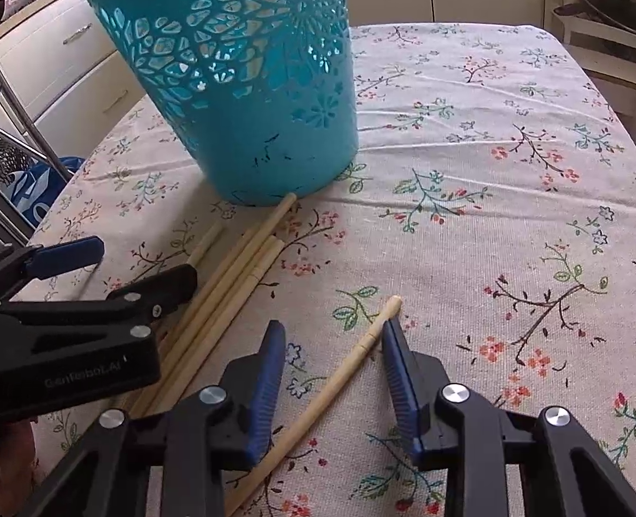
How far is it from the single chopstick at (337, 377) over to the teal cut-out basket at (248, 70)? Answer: ~12.6 centimetres
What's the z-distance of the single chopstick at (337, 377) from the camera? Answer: The single chopstick at (337, 377) sits about 12.2 centimetres away.
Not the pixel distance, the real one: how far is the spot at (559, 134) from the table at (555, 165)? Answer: roughly 3.5 centimetres
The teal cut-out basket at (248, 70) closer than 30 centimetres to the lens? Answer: Yes
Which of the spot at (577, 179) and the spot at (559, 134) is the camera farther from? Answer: Looks like the spot at (559, 134).
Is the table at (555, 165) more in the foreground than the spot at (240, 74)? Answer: No
